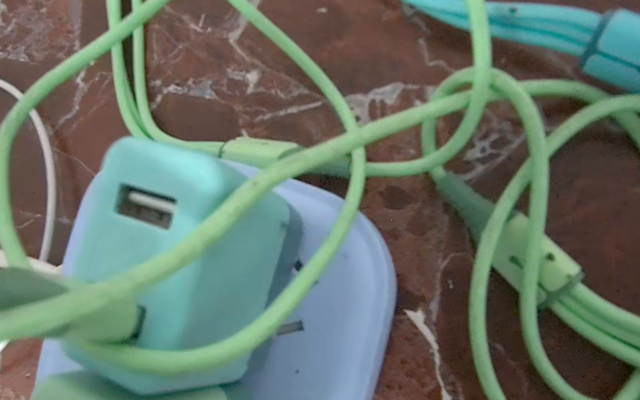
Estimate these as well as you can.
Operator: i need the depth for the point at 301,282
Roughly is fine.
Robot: 9cm.
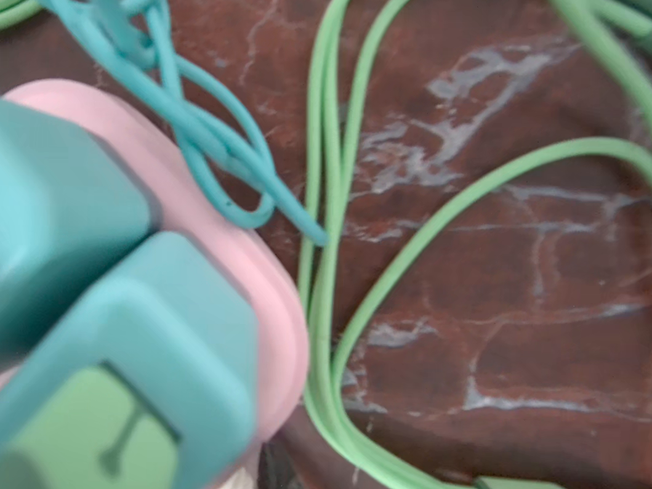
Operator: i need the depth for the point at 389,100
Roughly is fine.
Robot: 12cm.
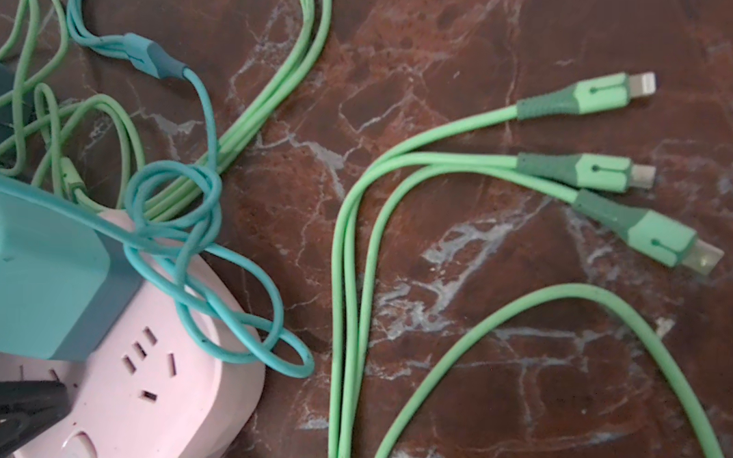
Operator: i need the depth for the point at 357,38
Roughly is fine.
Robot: 20cm.
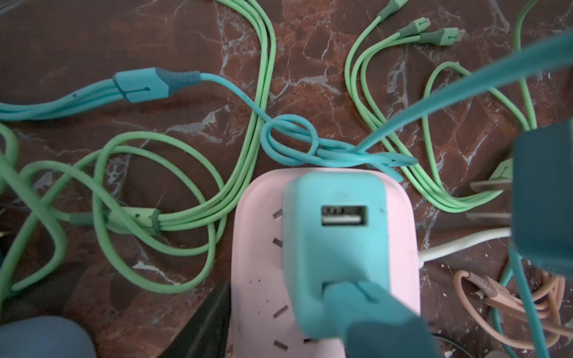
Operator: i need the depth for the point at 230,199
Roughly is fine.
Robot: 12cm.
